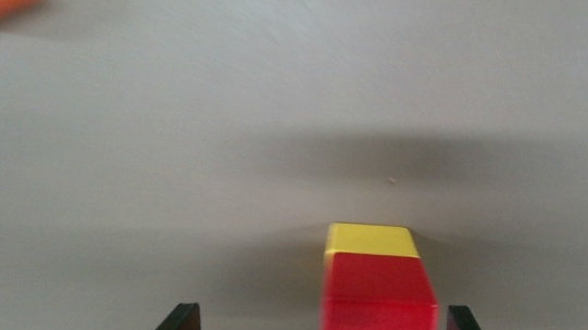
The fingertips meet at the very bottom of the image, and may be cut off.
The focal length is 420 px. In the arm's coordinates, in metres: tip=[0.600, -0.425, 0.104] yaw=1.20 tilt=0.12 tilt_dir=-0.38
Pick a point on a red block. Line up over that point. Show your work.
Red block: pixel (377, 300)
Spot straight below the gripper: (328, 281)
Offset right in the image ≈ 0.022 m
Offset up in the image ≈ -0.004 m
Image right, in the arm's axes = (cos(yaw), sin(yaw)) = (cos(1.20), sin(1.20)) = (0.362, 0.932)
Image up, in the arm's axes = (-sin(yaw), cos(yaw)) = (-0.932, 0.362)
Move = offset right · image right + offset up · image up = 0.022 · (0.362, 0.932) + (-0.004) · (-0.932, 0.362) = (0.012, 0.019) m
Target = tip + move = (0.600, -0.425) + (0.012, 0.019) = (0.612, -0.406) m
Length of the move = √(0.012² + 0.019²) = 0.022 m
Already lined up (within 0.02 m)? 0.022 ≥ 0.02, so no
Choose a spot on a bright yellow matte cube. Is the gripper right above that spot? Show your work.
Bright yellow matte cube: pixel (355, 238)
Spot straight below the gripper: (328, 281)
Offset right in the image ≈ 0.013 m
Offset up in the image ≈ -0.006 m (as if seen from straight overhead; perspective puts the point's pixel above the landing spot)
Image right, in the arm's axes = (cos(yaw), sin(yaw)) = (cos(1.20), sin(1.20)) = (0.362, 0.932)
Image up, in the arm's axes = (-sin(yaw), cos(yaw)) = (-0.932, 0.362)
Move = offset right · image right + offset up · image up = 0.013 · (0.362, 0.932) + (-0.006) · (-0.932, 0.362) = (0.010, 0.010) m
Target = tip + move = (0.600, -0.425) + (0.010, 0.010) = (0.610, -0.415) m
Length of the move = √(0.010² + 0.010²) = 0.014 m
Lined up (within 0.02 m)? 0.014 < 0.02, so yes
